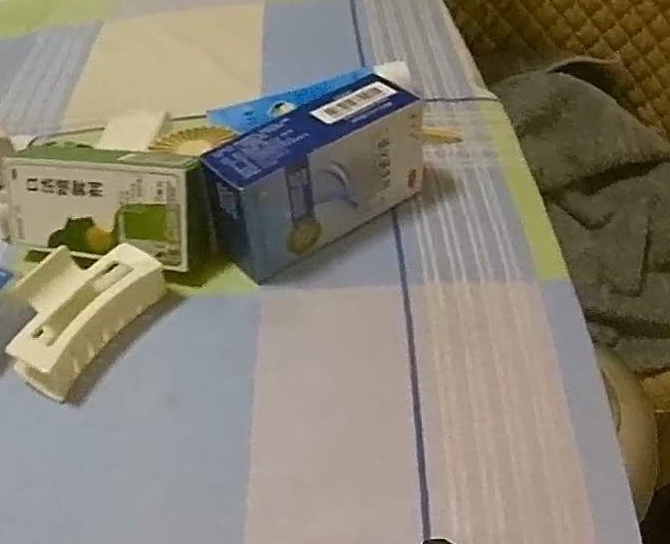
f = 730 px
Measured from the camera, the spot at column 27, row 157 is 0.383 metres away.
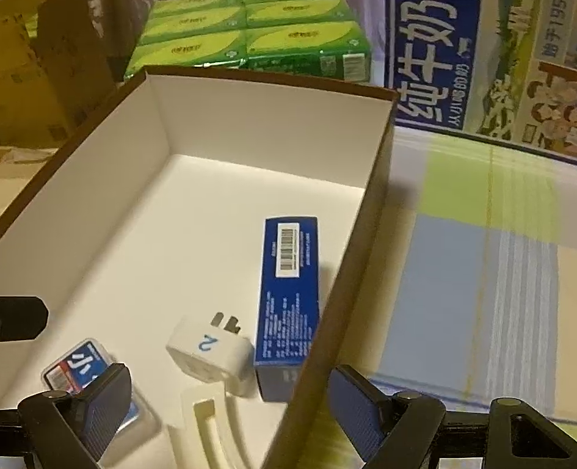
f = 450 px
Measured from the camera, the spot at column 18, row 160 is 0.993 metres away.
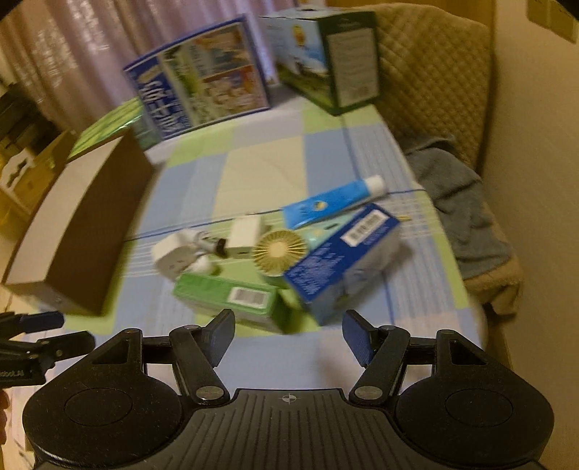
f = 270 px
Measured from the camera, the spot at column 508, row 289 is 0.558 metres away.
